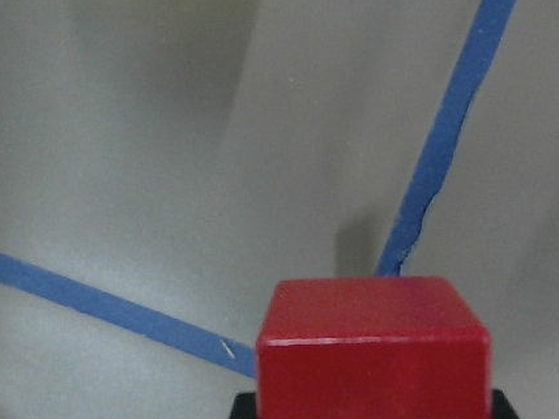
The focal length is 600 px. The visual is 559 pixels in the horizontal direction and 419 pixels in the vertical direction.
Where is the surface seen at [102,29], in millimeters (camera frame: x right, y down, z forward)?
(-57, -58, 199)

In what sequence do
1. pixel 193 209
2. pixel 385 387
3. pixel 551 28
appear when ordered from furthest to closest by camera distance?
pixel 193 209
pixel 551 28
pixel 385 387

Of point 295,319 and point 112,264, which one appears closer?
point 295,319

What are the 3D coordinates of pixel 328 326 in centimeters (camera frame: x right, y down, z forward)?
(1.0, 2.5, 12.8)

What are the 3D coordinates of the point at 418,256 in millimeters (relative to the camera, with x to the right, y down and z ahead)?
(45, 15, 192)

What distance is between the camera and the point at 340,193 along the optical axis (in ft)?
0.64

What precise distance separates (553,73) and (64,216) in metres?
0.17

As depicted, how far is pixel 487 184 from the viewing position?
18.6 centimetres

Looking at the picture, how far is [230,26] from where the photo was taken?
0.19 m

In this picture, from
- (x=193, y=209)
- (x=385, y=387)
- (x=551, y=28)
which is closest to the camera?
(x=385, y=387)

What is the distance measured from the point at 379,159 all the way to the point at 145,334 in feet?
0.32

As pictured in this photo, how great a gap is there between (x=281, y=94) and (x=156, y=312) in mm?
85

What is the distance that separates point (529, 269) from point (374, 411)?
0.09m

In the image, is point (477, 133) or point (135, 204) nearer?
point (477, 133)

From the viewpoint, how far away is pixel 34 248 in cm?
21.3

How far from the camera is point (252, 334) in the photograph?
0.671ft

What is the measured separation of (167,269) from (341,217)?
0.06 meters

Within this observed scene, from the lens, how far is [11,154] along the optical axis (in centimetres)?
21.0

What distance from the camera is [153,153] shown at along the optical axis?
202 mm

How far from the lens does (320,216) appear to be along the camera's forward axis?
196 mm

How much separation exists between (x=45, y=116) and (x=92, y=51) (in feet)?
0.09

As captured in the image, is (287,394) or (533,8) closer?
(287,394)

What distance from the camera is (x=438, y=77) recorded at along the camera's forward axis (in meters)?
0.18
